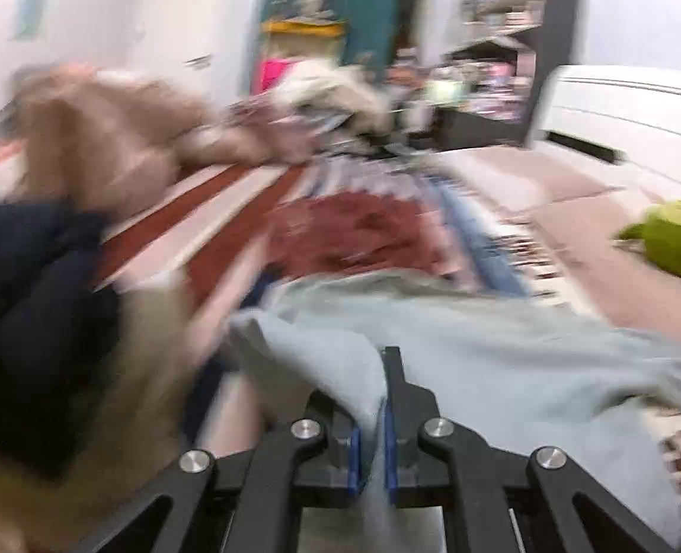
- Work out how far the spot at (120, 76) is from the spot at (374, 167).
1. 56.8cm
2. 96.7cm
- 2
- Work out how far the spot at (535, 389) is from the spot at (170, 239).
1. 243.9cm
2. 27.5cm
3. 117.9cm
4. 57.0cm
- 4
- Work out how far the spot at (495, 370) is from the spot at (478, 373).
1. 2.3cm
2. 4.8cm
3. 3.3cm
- 1
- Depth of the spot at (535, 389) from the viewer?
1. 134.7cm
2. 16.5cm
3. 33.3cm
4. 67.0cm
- 3
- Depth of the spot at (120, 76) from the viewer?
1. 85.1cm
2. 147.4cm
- 1
